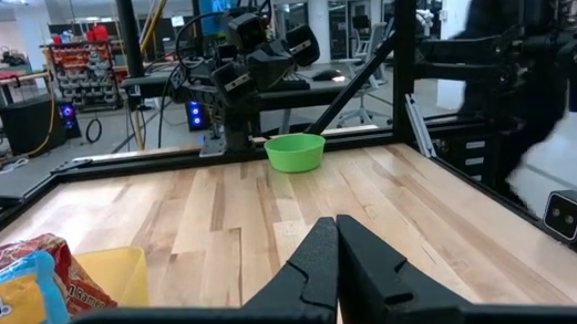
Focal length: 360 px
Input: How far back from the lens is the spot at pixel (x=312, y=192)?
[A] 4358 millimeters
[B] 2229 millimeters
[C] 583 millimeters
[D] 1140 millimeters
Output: C
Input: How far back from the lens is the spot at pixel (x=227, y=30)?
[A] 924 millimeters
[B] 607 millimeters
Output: B
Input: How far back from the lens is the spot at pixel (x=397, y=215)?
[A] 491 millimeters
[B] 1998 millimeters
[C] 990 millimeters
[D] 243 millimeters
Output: A
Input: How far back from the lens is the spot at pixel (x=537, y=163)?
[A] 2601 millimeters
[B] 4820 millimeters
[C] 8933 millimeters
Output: A
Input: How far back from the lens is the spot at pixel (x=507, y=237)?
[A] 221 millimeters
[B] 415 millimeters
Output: B
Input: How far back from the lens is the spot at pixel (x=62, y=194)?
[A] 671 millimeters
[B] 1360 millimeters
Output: A
